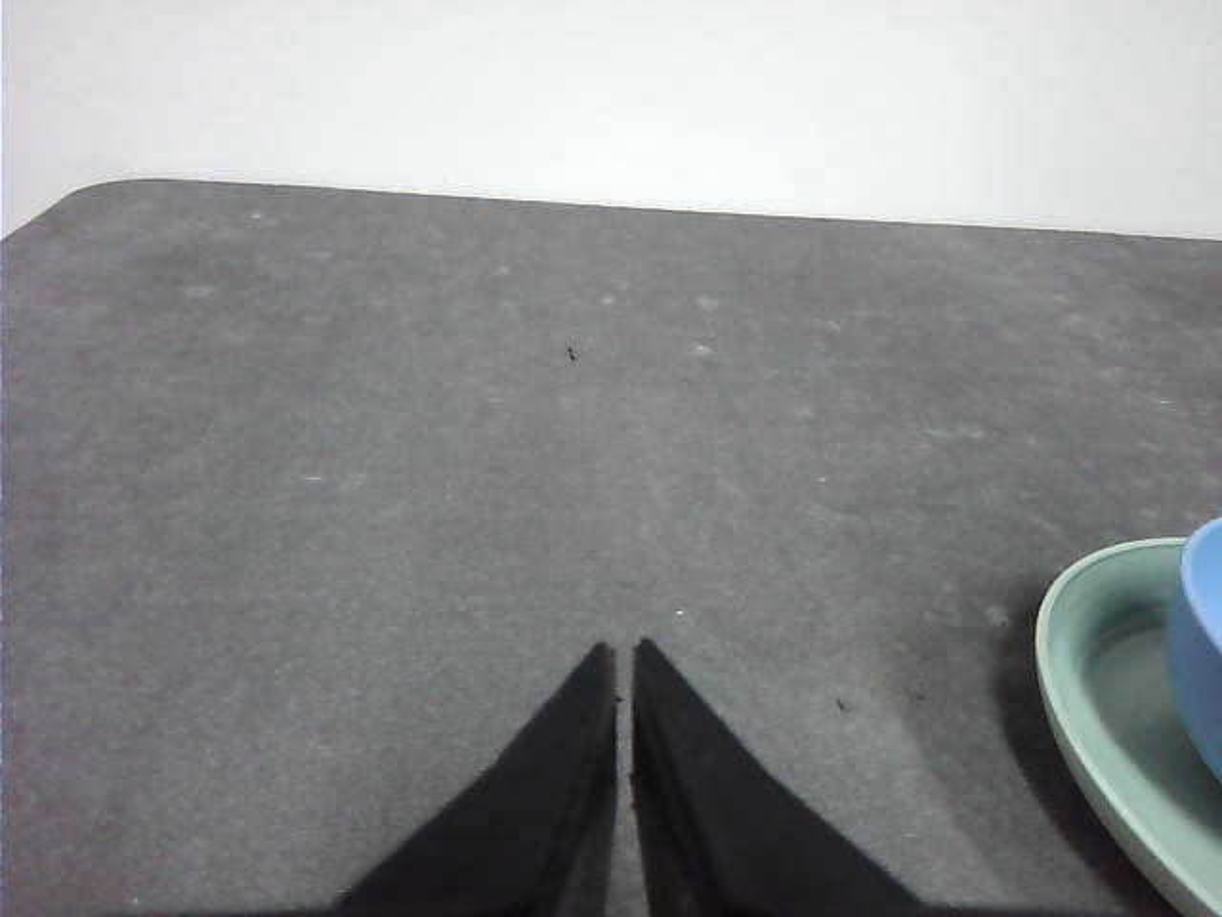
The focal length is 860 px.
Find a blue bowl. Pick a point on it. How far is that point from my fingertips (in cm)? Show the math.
Where the fingertips would meet: at (632, 667), depth ≈ 12.3 cm
Blue bowl: at (1194, 625), depth ≈ 23.8 cm
Ahead = object depth - fingertip depth = 23.8 - 12.3 = 11.5 cm
Right of the fingertips ≈ 15.5 cm
Down from the fingertips ≈ 1.6 cm
Total distance = √(ahead² + right² + down²) = √(11.5² + 15.5² + 1.6²) = 19.4 cm
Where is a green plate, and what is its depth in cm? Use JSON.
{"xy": [1138, 768], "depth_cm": 26.7}
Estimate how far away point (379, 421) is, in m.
0.40
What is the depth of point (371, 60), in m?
0.65
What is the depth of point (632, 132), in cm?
69.9
